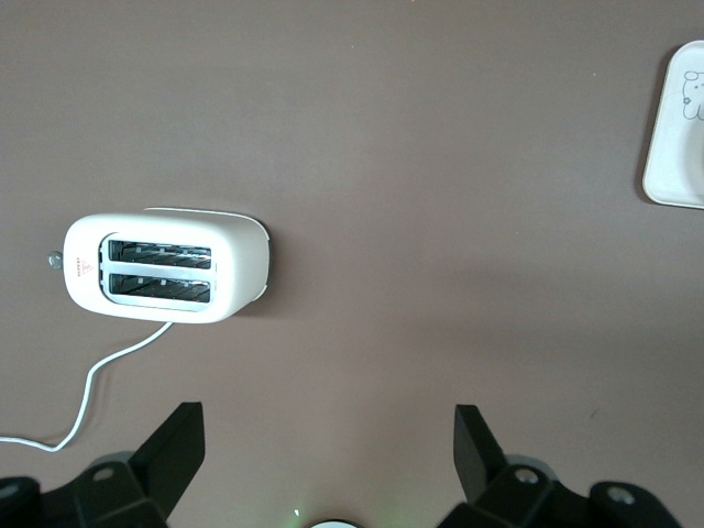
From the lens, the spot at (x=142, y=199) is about 66.9 centimeters away.
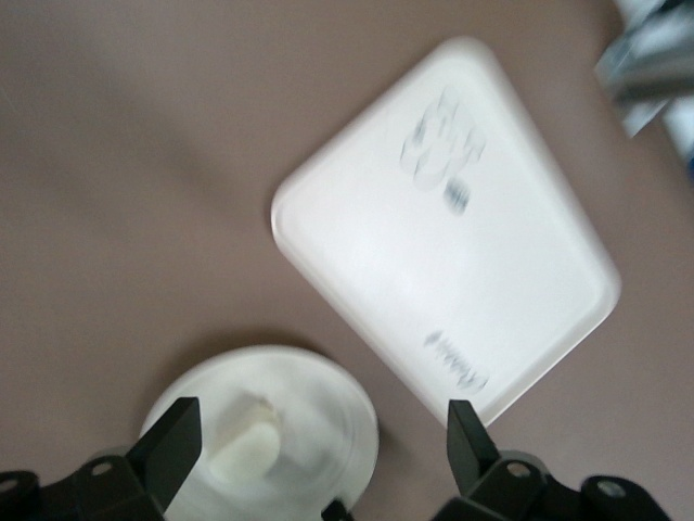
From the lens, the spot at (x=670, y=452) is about 50.3 centimeters away.
